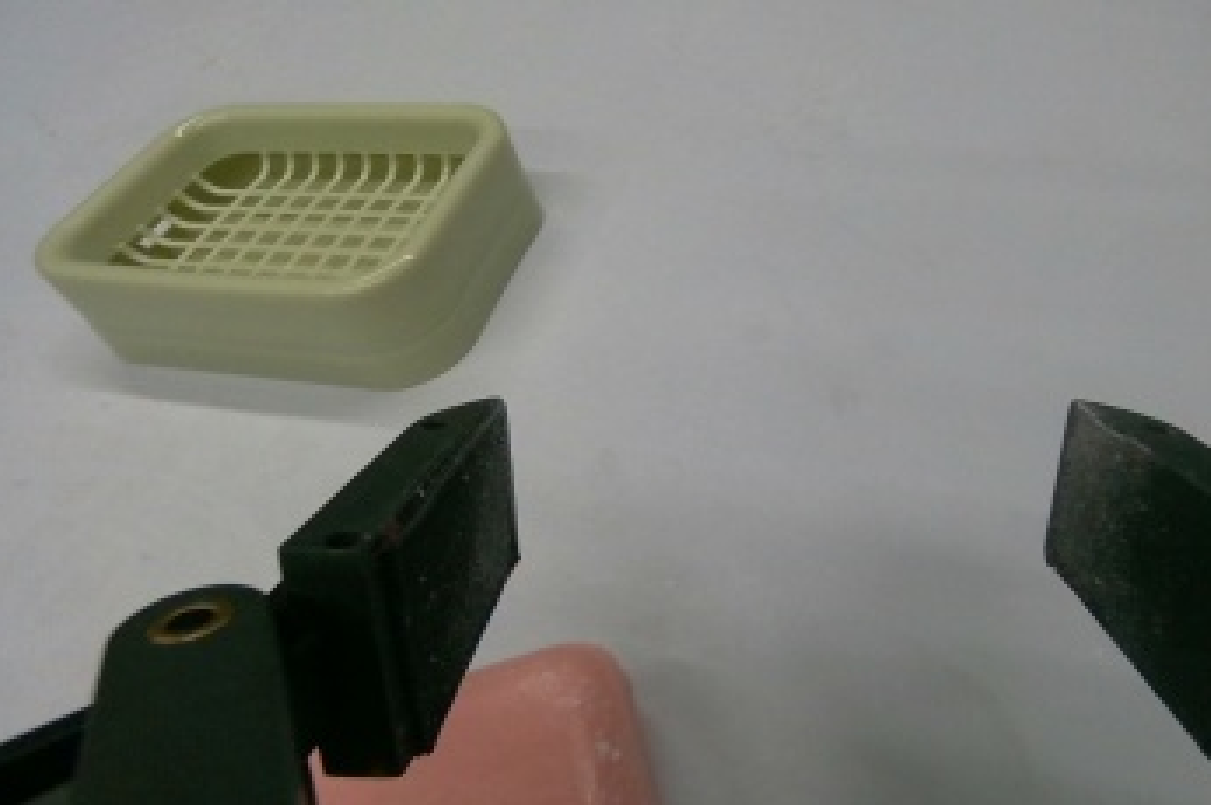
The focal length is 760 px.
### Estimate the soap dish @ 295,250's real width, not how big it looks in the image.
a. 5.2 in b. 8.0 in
a.

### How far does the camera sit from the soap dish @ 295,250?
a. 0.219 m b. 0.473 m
a.

